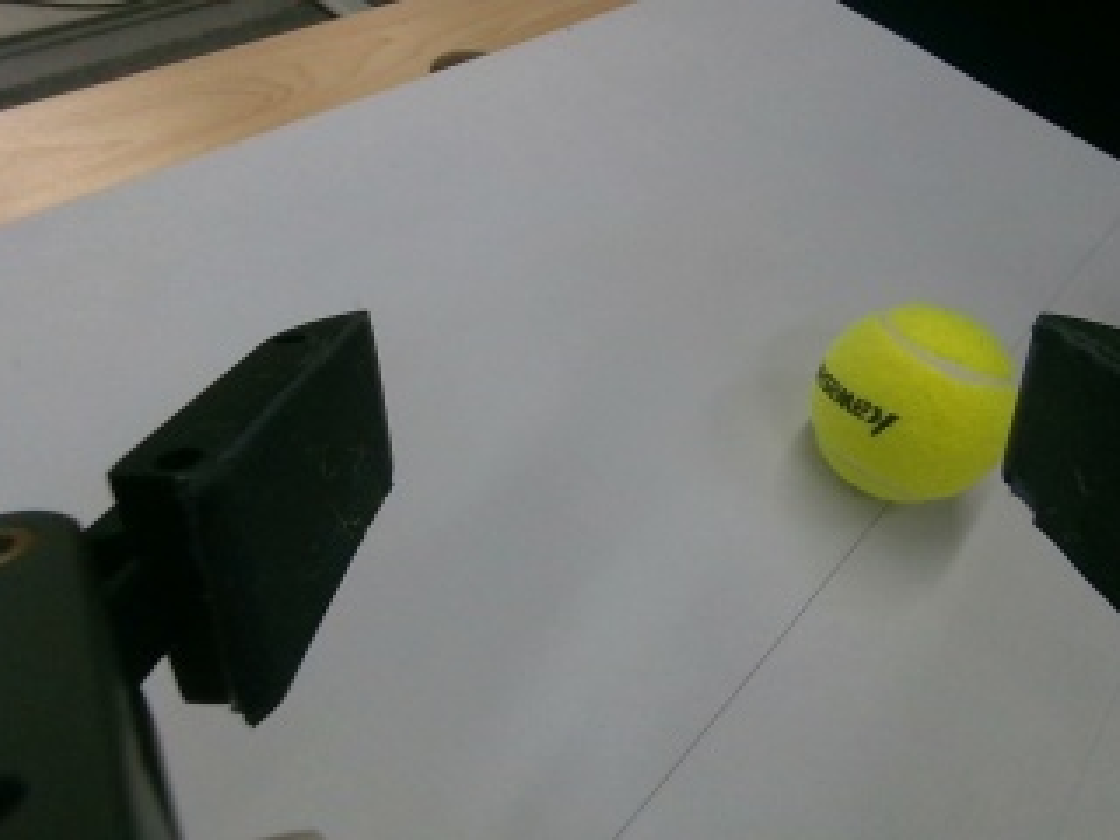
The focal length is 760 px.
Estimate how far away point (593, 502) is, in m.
0.248
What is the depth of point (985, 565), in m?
0.262
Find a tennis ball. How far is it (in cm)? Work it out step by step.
Position in the image: (915, 379)
Endpoints: (890, 500), (934, 309)
Apparent size = √((934 - 890)² + (500 - 309)²) = 196 px
Real size ≈ 6.2 cm
Distance from the camera = focal length × real size / apparent size = 760 × 6.2 / 196 = 24.0 cm
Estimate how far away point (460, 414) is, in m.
0.260
